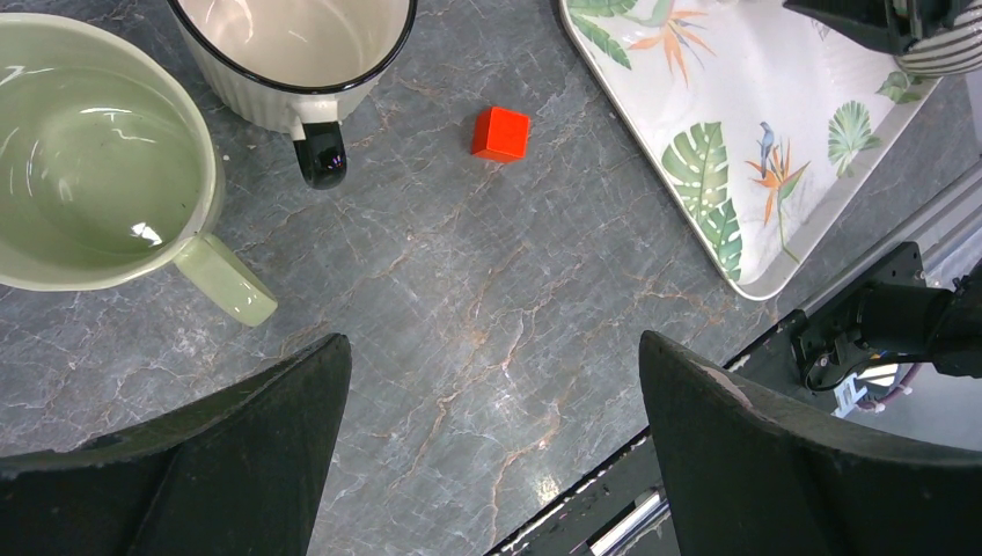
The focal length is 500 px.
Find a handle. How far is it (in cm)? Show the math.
Position in the image: (206, 261)
Edges: (188, 243), (265, 320)
Size in pixels = sqrt((265 - 188)**2 + (320 - 243)**2) = 109 px
Real size ~ 4.1 cm
Distance = focal length * real size / size in pixels = 500 * 4.1 / 109 = 18.8 cm
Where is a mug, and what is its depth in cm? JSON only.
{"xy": [110, 168], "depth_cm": 23.2}
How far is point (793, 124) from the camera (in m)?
0.420
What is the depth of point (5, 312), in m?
0.223
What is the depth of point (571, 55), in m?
0.334
